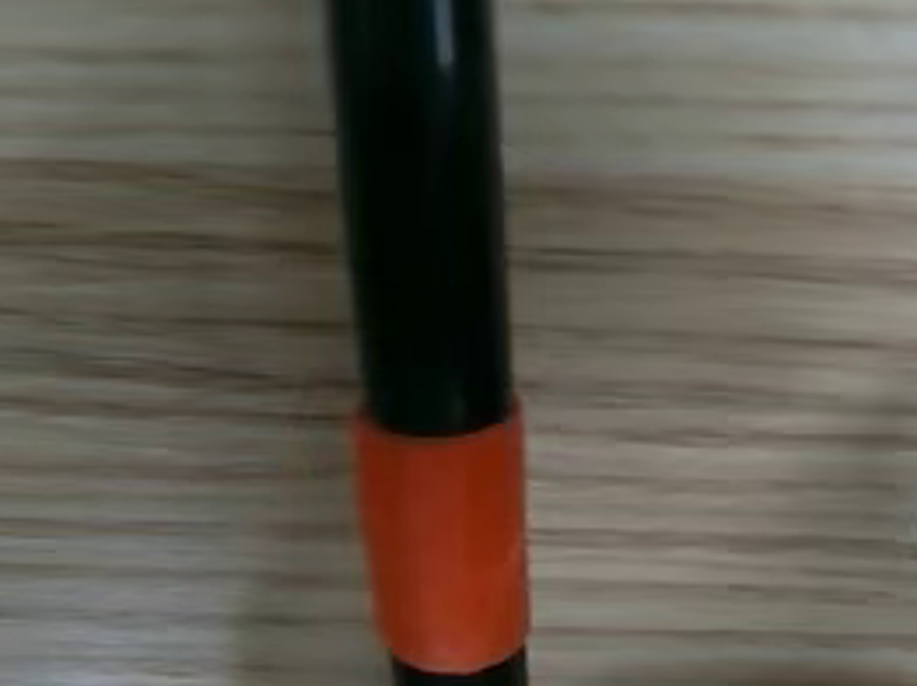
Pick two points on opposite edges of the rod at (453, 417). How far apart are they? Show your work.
Actual size ≈ 1.2 cm
Endpoints: (357, 425), (514, 412)
Size in the image = √((514 − 357)² + (425 − 412)²) = 158 px
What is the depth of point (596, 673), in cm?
15.2
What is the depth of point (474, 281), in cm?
9.8
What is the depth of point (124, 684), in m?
0.150
